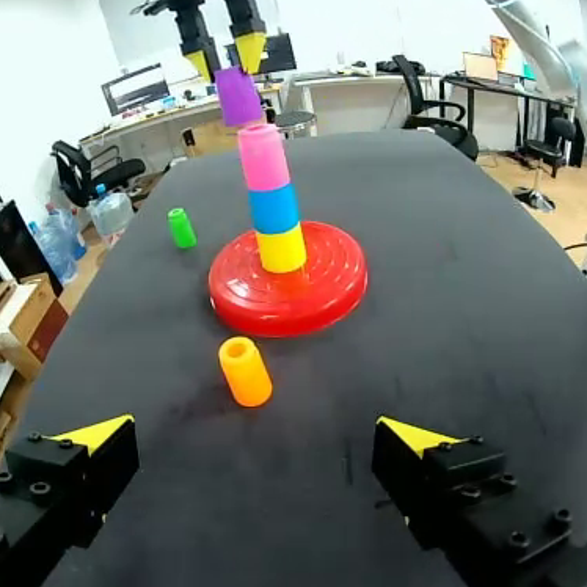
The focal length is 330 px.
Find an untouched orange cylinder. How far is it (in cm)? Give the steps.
Location: (240, 363)
Opposite edges: (226, 380), (263, 363)
Apparent size = sqrt((263 - 226)**2 + (380 - 363)**2) = 41 px
True size ~ 3.0 cm
Distance from the camera = focal length * true size / apparent size = 330 * 3.0 / 41 = 24.1 cm
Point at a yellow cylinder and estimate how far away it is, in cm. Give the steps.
Location: (283, 250)
Opposite edges: (259, 255), (305, 246)
Apparent size = sqrt((305 - 259)**2 + (255 - 246)**2) = 47 px
True size ~ 4.8 cm
Distance from the camera = focal length * true size / apparent size = 330 * 4.8 / 47 = 33.7 cm
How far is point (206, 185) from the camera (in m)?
0.72
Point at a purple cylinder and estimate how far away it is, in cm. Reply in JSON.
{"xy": [237, 93], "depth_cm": 23.6}
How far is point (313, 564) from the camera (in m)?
0.16
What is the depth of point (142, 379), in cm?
30.4
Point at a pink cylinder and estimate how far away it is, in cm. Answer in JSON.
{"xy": [262, 146], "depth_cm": 26.0}
